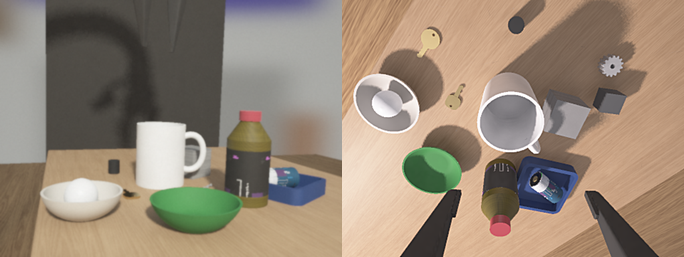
A string stretched from pixel (518, 182) to the gear at pixel (610, 65) would measure 9.7 inches.
A string stretched from the block at pixel (563, 113) to the key at pixel (454, 99) would measure 6.7 inches.
A string stretched from the cap at pixel (516, 25) to the cube at pixel (609, 100) would measure 6.8 inches.
